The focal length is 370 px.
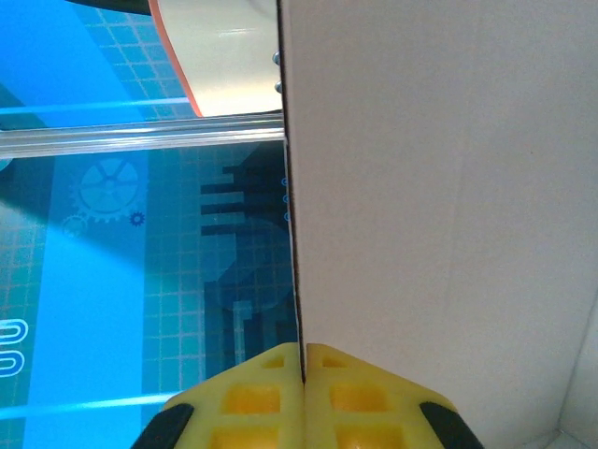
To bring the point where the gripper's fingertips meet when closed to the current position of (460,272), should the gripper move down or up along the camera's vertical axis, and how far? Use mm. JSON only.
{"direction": "up", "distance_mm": 21}

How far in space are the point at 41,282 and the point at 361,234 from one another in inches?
30.00

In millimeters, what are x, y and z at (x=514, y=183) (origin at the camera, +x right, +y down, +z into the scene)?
(64, -13, 109)

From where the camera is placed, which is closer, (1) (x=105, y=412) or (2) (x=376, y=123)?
(2) (x=376, y=123)

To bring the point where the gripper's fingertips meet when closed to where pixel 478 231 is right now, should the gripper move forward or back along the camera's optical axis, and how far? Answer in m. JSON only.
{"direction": "forward", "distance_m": 0.018}

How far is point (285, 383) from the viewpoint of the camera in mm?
71

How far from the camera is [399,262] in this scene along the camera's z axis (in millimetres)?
108

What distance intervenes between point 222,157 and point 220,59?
529 mm

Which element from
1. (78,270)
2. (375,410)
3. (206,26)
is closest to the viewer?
(375,410)

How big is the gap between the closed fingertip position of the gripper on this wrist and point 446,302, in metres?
0.05

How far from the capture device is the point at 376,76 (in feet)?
0.28

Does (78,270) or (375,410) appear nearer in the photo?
(375,410)

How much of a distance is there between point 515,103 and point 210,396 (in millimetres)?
105

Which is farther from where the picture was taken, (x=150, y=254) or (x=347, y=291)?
(x=150, y=254)

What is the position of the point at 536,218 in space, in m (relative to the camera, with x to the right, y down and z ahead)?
(0.076, -0.003, 0.116)

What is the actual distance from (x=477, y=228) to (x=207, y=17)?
0.604 feet

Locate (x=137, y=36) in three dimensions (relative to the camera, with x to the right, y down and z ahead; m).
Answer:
(-0.240, -0.284, 0.535)

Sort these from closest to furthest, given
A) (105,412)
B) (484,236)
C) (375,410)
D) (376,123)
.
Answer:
1. (375,410)
2. (376,123)
3. (484,236)
4. (105,412)

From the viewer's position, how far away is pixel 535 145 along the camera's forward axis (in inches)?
4.19

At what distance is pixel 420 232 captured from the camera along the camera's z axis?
106 mm

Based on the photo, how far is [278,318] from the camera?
0.66m

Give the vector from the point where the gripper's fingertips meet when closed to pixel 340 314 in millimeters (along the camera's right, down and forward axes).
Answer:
(11, -9, 15)

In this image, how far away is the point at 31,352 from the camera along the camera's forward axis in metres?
0.64

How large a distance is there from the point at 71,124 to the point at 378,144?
80.7cm

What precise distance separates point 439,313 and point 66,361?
0.72 meters

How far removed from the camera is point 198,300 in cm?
66.8

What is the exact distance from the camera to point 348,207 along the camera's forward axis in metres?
0.10
